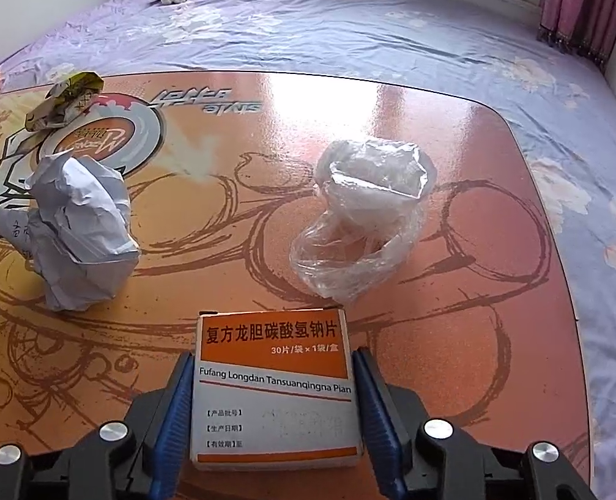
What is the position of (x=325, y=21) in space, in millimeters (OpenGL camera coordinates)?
(67, 723, -1030)

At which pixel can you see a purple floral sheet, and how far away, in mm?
[402,33], 1000 mm

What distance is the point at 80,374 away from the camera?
0.12 meters

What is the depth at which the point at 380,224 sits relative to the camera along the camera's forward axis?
12.1 cm

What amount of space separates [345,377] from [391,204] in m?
0.06

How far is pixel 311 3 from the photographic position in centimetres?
114.0

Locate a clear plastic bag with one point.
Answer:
[364, 222]

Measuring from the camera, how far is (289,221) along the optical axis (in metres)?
0.17

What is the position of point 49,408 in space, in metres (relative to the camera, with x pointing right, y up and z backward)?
(-0.097, -0.060, -0.108)

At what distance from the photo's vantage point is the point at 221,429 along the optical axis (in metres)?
0.10

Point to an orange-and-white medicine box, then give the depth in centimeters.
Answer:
[276, 390], 10.4 centimeters

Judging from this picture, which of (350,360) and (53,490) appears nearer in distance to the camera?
(53,490)

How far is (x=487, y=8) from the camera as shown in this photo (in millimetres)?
1165

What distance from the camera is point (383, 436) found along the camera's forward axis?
79 mm

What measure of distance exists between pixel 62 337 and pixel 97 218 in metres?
0.05

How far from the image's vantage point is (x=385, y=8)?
113.5 cm

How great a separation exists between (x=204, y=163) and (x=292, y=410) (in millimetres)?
146

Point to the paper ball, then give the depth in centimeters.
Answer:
(77, 235), 11.9 centimeters

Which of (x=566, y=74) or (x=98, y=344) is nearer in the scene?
(x=98, y=344)

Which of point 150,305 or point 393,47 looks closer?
point 150,305

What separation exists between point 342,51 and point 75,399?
38.57 inches
